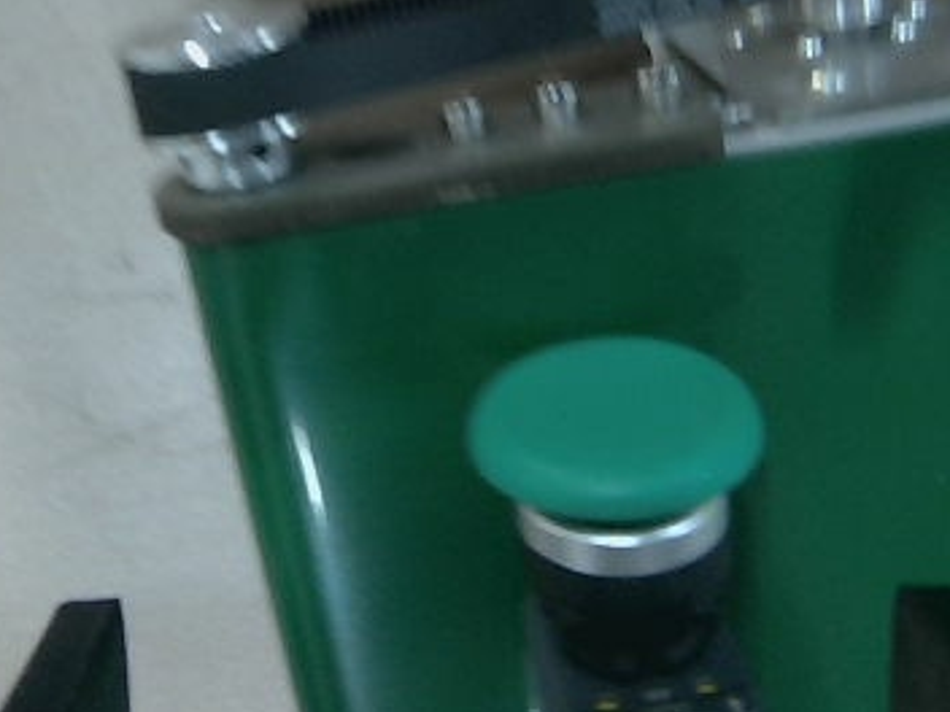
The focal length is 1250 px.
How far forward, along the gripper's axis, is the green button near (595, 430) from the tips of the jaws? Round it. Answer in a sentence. For the fingertips to be even with the green button near (595, 430), the arm must advance 2 cm.
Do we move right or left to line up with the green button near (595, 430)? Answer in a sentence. To reach the green button near (595, 430), the hand has to go right.
